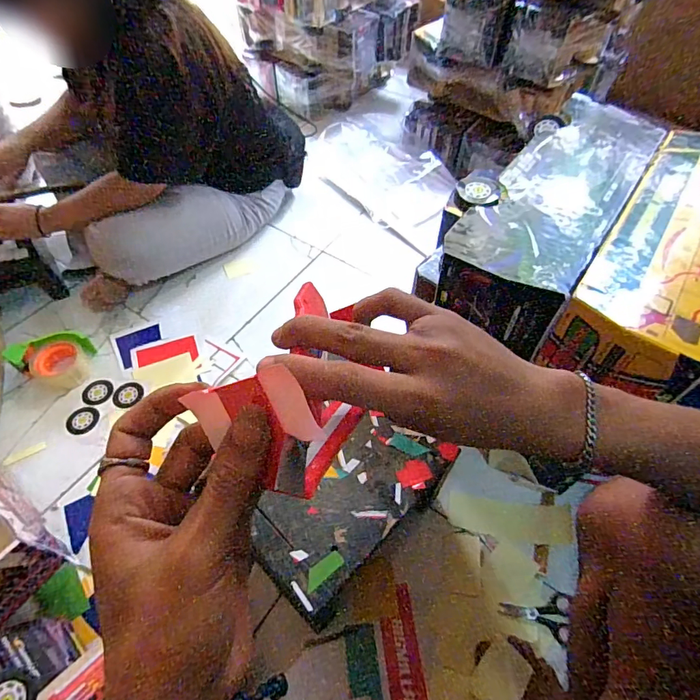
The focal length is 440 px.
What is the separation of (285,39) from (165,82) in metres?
0.605

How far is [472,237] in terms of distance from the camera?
527 millimetres

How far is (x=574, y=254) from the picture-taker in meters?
0.501

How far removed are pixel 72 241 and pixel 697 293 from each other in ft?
3.788

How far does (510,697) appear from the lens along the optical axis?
1.867ft

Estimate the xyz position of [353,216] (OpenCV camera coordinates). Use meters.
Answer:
(0.008, -0.357, 1.171)

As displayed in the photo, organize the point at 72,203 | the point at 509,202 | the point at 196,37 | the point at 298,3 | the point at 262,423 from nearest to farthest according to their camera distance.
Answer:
the point at 262,423
the point at 509,202
the point at 196,37
the point at 72,203
the point at 298,3

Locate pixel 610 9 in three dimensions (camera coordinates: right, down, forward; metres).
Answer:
(0.512, -0.669, 0.859)

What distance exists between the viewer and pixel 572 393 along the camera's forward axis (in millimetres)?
264

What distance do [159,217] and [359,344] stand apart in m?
0.817

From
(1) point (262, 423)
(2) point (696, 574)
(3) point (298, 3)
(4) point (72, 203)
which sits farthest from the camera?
(3) point (298, 3)

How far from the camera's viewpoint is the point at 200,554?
17.9 cm

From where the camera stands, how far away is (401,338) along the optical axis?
236 mm

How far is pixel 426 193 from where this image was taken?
110.6 cm

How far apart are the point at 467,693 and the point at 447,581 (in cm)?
13.6

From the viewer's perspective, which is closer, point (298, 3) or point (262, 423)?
point (262, 423)

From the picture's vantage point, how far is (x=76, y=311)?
948 millimetres

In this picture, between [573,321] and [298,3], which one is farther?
[298,3]

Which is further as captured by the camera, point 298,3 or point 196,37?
point 298,3

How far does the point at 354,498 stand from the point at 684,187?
570 millimetres

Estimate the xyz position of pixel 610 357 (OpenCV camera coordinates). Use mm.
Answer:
(283, 8, 474)

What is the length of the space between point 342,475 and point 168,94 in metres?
0.753

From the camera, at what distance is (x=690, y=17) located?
1.195 meters
